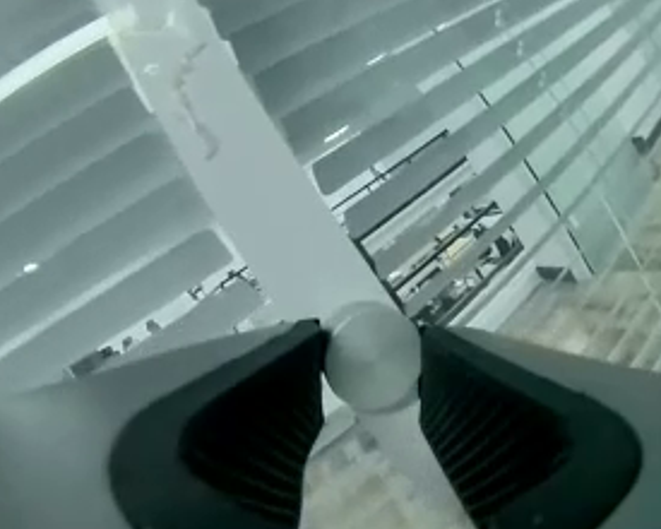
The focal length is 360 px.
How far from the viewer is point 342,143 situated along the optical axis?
146 millimetres

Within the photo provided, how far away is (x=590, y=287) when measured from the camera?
168 mm

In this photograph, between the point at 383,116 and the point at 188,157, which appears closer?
the point at 188,157

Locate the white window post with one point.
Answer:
[167, 44]

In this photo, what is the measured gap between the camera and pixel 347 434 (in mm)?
135

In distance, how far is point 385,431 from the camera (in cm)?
13.5

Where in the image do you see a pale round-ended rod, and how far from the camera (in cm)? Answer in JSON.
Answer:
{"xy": [371, 366], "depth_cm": 12.9}

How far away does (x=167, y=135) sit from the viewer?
0.374 feet

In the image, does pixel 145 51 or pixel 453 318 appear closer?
pixel 145 51

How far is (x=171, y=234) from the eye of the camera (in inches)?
4.99

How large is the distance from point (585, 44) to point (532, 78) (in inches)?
2.55

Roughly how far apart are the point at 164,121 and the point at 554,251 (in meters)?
0.18

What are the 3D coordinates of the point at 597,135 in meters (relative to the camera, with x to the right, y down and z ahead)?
(0.157, -0.067, 0.171)

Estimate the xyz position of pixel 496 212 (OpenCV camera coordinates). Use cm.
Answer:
(7.7, -2.1, 15.9)

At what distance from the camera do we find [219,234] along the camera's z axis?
0.427 ft

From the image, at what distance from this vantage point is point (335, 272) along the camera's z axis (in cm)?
12.4

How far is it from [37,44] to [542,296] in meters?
0.25

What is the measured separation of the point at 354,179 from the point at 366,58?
0.06m
